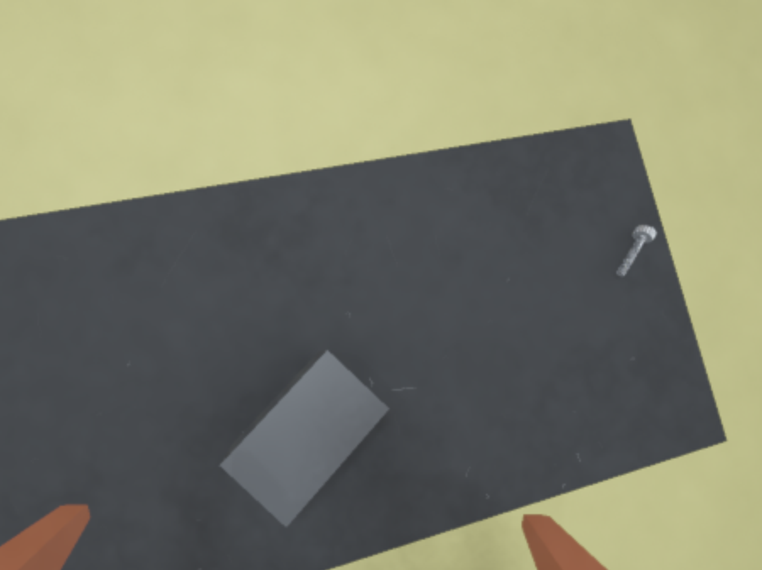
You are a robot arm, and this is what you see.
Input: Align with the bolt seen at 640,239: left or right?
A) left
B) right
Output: B) right
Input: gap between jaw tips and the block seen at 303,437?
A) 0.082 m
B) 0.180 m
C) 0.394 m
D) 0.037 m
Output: A) 0.082 m
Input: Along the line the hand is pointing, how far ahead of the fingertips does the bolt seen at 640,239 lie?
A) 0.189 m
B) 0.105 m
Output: A) 0.189 m
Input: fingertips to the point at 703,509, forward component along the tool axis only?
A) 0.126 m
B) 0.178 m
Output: A) 0.126 m
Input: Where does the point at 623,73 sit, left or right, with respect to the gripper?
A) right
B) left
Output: A) right
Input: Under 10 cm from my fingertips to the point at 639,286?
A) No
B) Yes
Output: A) No
